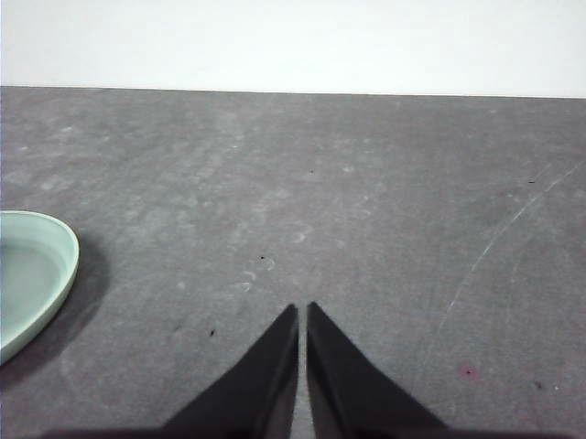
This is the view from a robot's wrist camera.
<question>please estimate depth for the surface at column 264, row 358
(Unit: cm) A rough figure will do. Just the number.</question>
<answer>9</answer>
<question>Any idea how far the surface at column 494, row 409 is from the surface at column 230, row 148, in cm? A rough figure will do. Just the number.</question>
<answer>41</answer>
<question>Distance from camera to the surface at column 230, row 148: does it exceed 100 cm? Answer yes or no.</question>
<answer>no</answer>
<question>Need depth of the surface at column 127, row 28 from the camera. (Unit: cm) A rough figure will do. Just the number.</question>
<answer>69</answer>
